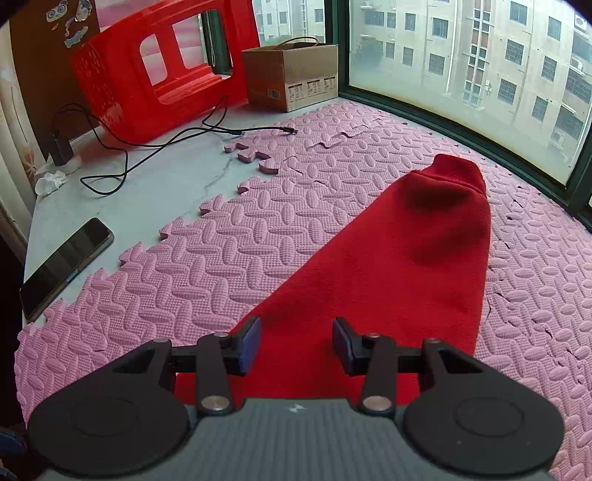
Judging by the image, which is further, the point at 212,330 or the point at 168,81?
the point at 168,81

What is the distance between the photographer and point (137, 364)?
0.229 feet

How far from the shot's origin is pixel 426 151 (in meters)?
0.37

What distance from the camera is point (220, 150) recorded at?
1.372 feet

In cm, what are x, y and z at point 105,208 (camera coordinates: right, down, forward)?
(-28.4, -7.2, 33.6)

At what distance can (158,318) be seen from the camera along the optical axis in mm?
207

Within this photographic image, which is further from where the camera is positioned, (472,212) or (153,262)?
(153,262)

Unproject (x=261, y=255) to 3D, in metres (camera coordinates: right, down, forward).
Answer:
(-0.031, 0.000, 0.250)

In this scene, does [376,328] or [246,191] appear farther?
[246,191]

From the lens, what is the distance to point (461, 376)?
0.06m

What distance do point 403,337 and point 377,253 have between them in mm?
67

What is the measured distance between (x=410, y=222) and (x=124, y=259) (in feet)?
0.92

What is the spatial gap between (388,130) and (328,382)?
431 mm

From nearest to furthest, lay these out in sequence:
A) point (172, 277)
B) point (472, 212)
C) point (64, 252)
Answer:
point (472, 212), point (172, 277), point (64, 252)

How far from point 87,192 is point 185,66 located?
65.3cm

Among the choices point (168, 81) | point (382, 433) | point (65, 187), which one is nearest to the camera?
point (382, 433)

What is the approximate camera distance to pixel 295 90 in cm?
49.8

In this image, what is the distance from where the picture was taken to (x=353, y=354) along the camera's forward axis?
94 millimetres

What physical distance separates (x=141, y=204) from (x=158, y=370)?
0.33 m

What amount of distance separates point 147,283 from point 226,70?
1.02 m

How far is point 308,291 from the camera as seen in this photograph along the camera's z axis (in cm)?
16.7

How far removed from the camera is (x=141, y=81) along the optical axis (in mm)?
387

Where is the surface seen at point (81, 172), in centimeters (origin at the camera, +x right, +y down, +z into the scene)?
(-45.6, -17.8, 43.6)
